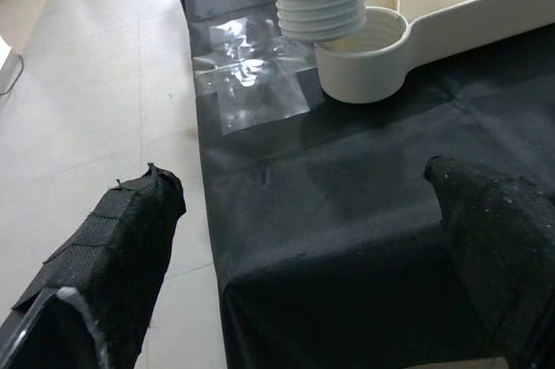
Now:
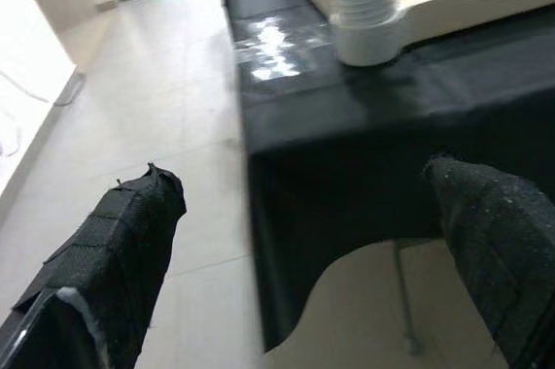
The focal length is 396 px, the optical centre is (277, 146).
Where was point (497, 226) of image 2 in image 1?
on the gripper
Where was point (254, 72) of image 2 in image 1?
[217, 113]
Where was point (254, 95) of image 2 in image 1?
[219, 158]
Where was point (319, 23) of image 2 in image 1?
hidden
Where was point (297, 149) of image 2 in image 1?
[294, 274]
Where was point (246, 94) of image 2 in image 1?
[208, 156]
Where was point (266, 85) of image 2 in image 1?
[237, 140]
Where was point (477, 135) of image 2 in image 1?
out of view
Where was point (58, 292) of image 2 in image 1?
on the gripper
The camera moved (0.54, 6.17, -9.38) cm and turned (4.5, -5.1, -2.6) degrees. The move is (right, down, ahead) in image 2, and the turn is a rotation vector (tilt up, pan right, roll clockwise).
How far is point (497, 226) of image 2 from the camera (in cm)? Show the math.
Match in image 1: it moves with the camera, so can't triangulate
Depth ≈ 7.5 cm
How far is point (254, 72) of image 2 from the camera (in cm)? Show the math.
Match in image 1: (217, 113)
Lens distortion: small
Without the rotation = (217, 113) rotated by (-4.5, 5.1, 2.6) degrees = (254, 142)
Shift in y = 142 − 72 = 70 px
Pixels from centre = 142 − 146 = -4 px
Depth = (focal length × move down − pixels from centre × move ahead) / shift = (396 × 6.17 − (-4) × (-9.38)) / 70 = (2443.32 − 37.52) / 70 = 2405.8 / 70 = 34.4 cm
